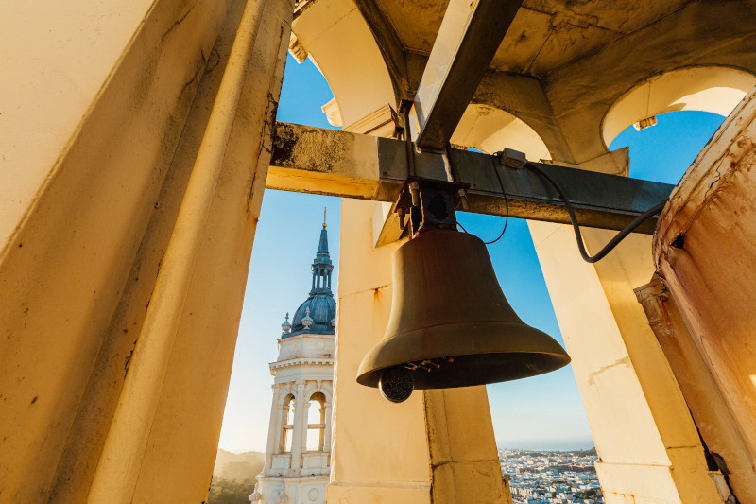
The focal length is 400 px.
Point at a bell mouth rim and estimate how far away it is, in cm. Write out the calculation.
Pixel: (498, 347)
Edges: (362, 360), (555, 339)
Span in the image = sqrt((555 - 362)^2 + (360 - 339)^2) = 194 px
Actual span ≈ 65.8 cm
Depth = focal length * actual span / span in the image = 400 * 65.8 / 194 = 135.7 cm
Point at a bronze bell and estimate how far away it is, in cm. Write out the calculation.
Pixel: (452, 323)
Edges: (393, 295), (556, 369)
Span in the image = sqrt((556 - 393)^2 + (369 - 295)^2) = 179 px
Actual span ≈ 67.3 cm
Depth = focal length * actual span / span in the image = 400 * 67.3 / 179 = 150.4 cm
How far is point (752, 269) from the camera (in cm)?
114.2
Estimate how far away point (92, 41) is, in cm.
83.3
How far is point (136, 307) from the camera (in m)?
0.934
